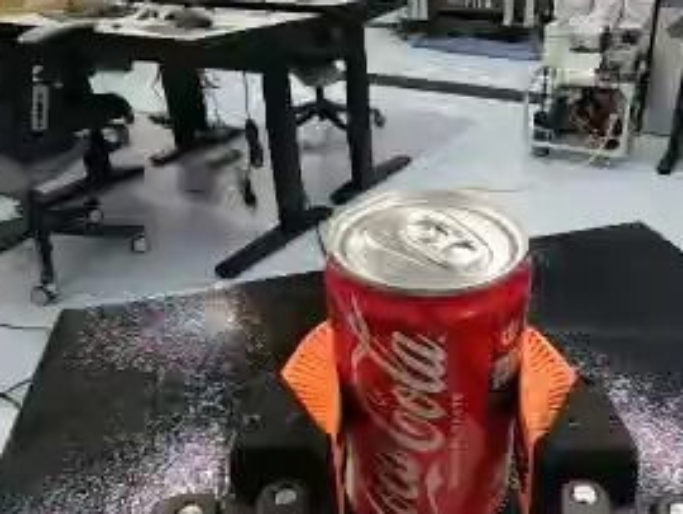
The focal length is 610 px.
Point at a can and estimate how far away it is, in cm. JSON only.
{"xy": [426, 279], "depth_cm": 15.3}
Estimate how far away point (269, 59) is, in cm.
178.7
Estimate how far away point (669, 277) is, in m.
0.46
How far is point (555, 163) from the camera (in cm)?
297.3
